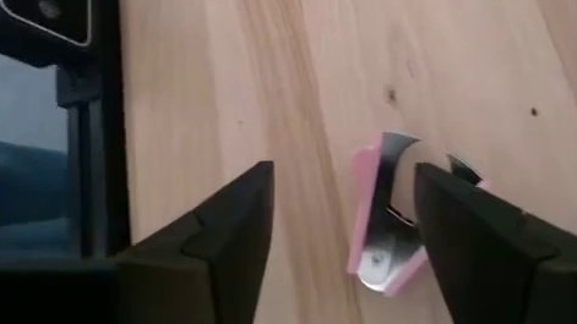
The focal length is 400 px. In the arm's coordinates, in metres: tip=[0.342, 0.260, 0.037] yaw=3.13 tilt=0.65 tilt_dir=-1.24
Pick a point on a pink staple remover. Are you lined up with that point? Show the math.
Pink staple remover: pixel (390, 214)
Going straight down, the gripper lands at: (366, 187)
Offset right in the image ≈ 0.008 m
Offset up in the image ≈ -0.009 m
Image right, in the arm's axes = (cos(yaw), sin(yaw)) = (cos(3.13), sin(3.13)) = (-1.000, 0.012)
Image up, in the arm's axes = (-sin(yaw), cos(yaw)) = (-0.012, -1.000)
Move = offset right * image right + offset up * image up = 0.008 * (-1.000, 0.012) + (-0.009) * (-0.012, -1.000) = (-0.008, 0.009) m
Target = tip + move = (0.342, 0.260) + (-0.008, 0.009) = (0.334, 0.269) m
Length of the move = sqrt((-0.008)^2 + 0.009^2) = 0.012 m
Lined up (within 0.02 m)? 0.012 < 0.02, so yes
